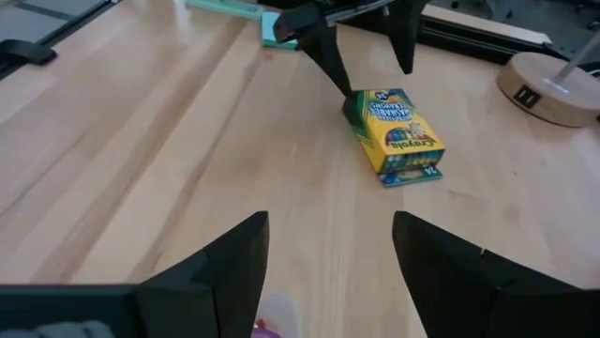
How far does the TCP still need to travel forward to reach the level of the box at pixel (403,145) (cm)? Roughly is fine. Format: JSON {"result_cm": 19}
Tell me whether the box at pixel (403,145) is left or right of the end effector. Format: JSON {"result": "right"}
